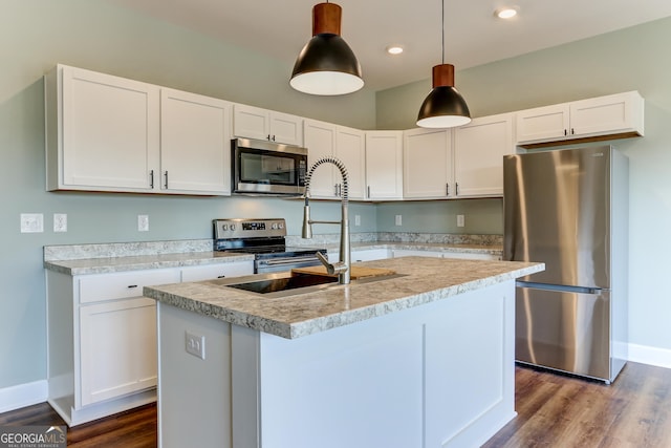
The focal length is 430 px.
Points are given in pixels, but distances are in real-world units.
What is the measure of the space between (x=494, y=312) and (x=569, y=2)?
7.59 feet

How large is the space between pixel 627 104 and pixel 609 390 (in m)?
2.05

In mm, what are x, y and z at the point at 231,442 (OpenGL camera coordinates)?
(-326, -680, -1346)

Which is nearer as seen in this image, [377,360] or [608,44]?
[377,360]

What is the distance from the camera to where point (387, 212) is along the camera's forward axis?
5.15 m

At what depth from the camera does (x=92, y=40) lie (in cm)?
298

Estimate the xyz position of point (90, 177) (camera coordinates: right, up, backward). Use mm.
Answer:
(-1499, 282, -2641)

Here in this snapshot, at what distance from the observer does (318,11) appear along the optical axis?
186 cm

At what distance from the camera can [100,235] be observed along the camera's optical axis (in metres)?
2.96

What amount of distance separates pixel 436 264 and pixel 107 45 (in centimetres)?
271

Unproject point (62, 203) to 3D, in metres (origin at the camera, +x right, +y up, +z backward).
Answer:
(-1.78, 0.14, -2.82)

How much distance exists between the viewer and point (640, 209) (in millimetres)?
3451

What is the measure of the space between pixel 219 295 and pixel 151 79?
8.05 ft

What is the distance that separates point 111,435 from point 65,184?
4.75 ft

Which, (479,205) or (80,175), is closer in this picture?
(80,175)

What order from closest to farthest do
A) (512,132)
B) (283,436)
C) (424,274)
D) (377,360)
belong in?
1. (283,436)
2. (377,360)
3. (424,274)
4. (512,132)

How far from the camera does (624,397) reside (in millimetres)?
2793

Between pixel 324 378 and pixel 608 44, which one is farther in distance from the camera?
pixel 608 44

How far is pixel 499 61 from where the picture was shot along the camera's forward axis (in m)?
4.20

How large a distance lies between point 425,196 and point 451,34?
1.53 metres

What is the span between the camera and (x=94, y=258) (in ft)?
9.45

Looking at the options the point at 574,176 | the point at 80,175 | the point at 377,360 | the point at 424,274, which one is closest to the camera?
the point at 377,360

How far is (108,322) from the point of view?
249cm
